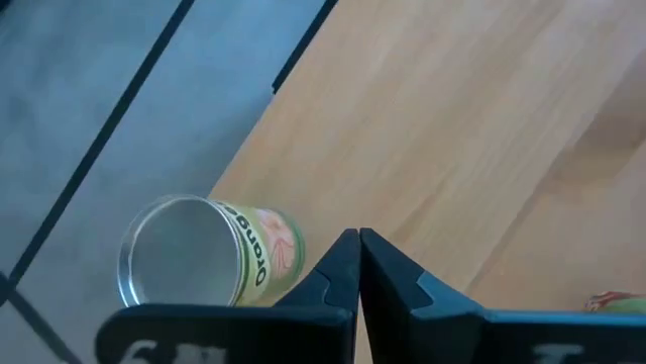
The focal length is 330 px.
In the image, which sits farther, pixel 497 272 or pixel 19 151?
pixel 19 151

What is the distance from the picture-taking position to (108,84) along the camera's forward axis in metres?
1.477

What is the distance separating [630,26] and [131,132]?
5.213ft

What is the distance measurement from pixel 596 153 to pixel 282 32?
1214 millimetres

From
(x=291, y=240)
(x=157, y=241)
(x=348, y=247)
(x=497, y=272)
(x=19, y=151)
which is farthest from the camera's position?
(x=19, y=151)

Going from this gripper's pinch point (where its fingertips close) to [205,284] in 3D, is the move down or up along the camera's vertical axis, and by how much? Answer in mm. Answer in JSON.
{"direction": "down", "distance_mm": 26}

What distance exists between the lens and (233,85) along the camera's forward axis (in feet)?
4.318

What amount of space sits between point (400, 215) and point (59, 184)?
5.813ft

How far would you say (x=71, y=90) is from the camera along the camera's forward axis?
152.5cm

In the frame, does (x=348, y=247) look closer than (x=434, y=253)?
Yes

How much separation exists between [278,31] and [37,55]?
1276mm

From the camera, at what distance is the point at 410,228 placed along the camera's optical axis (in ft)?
0.726

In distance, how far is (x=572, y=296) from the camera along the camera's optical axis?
31.8 cm

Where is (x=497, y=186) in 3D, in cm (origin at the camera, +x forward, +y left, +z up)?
(21.1, -11.2, -0.1)

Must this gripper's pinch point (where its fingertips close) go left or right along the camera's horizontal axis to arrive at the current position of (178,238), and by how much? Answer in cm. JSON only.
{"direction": "left", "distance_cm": 8.0}

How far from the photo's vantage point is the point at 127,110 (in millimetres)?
1431

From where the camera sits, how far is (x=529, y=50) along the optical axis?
0.217 metres

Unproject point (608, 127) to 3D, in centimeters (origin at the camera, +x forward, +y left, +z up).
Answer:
(33.0, -28.8, 5.8)

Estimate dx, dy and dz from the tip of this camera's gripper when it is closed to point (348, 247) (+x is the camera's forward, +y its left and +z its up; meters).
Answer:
(-0.021, 0.004, 0.002)

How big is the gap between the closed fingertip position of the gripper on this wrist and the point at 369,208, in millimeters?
122

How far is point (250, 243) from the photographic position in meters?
0.148

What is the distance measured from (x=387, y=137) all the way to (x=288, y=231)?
96 millimetres

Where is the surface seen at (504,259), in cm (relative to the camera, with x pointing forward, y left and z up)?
(33.7, -18.5, -7.7)

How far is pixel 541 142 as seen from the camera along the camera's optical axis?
0.208 m

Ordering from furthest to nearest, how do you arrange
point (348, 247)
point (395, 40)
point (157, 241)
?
1. point (395, 40)
2. point (157, 241)
3. point (348, 247)

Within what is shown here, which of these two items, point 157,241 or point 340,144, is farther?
point 340,144

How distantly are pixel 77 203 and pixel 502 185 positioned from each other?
5.649 feet
